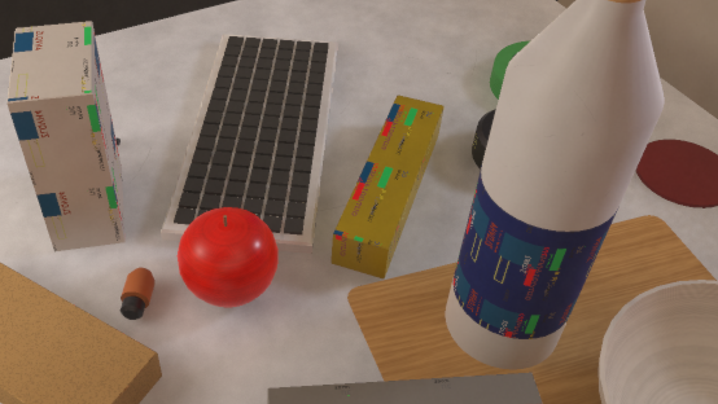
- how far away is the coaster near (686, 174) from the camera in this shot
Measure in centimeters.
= 75.5
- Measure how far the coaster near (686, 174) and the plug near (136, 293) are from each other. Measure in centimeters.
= 51.5
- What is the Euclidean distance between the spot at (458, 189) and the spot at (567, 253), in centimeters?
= 23.4
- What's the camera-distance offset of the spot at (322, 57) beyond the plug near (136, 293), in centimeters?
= 24.0
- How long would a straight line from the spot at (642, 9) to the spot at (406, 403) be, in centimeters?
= 28.0
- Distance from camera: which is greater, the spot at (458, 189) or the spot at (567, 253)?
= spot at (458, 189)
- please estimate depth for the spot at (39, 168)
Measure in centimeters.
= 56.9
